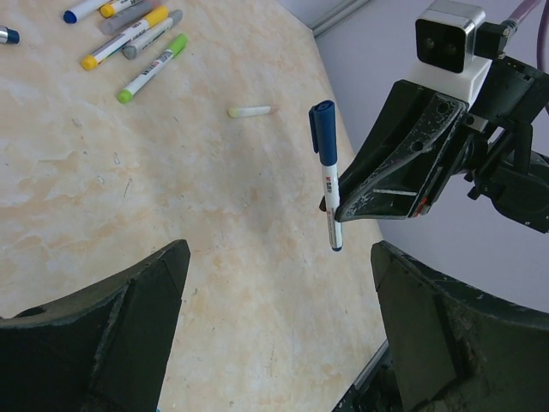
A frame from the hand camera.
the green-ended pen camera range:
370 mm
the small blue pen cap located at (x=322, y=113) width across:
14 mm
